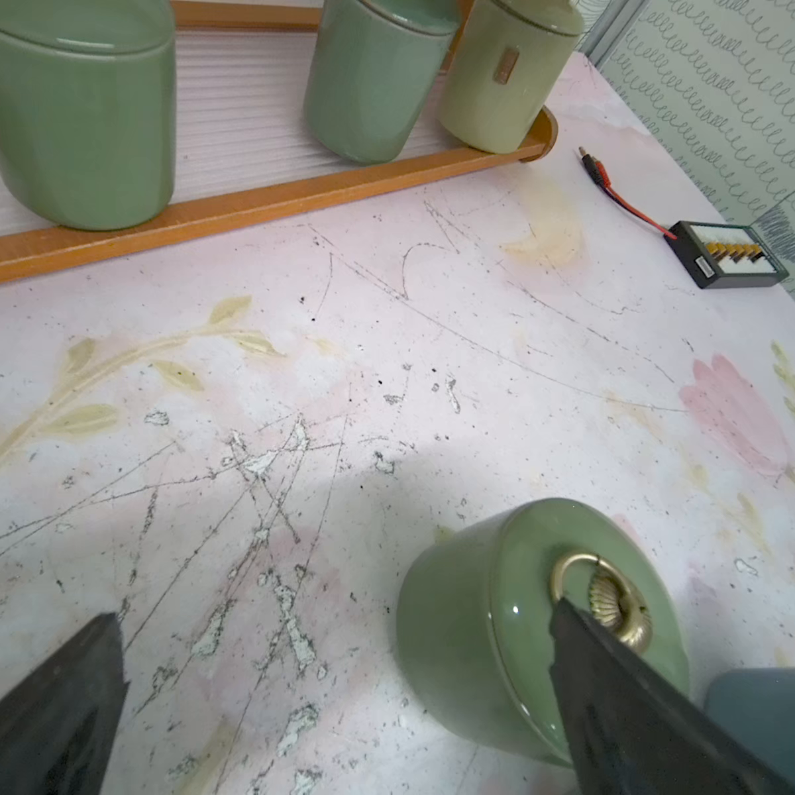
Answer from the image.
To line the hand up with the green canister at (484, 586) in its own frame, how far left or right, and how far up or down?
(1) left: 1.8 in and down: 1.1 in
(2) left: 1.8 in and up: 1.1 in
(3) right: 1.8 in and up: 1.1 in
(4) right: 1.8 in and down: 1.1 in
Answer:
4
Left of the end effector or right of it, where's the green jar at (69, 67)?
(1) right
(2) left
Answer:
2
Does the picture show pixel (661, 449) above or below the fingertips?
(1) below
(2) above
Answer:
2
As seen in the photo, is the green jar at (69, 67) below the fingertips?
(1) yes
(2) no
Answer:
2
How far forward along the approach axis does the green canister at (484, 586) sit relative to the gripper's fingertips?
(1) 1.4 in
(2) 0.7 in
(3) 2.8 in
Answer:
1
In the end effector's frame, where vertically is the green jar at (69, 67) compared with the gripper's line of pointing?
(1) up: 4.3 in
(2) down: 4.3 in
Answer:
1
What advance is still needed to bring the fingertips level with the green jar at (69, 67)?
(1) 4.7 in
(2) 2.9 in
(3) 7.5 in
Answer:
1
